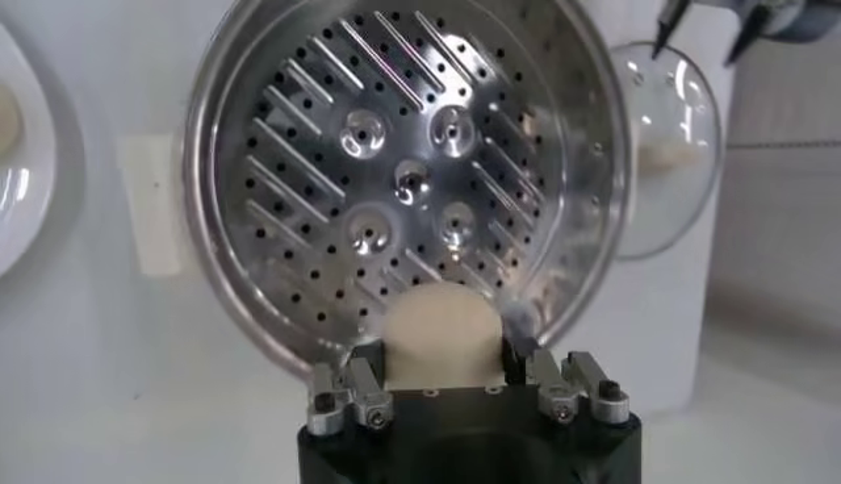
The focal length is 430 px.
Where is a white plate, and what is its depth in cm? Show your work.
Location: (28, 163)
Endpoints: (12, 150), (55, 150)
Size in the image = 55 - 12 = 43 px
Real size ≈ 3.4 cm
Depth = focal length * real size / size in the image = 430 * 3.4 / 43 = 34.0 cm
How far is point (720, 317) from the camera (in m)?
1.024
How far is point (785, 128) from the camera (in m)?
0.843
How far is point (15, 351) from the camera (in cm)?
40.3
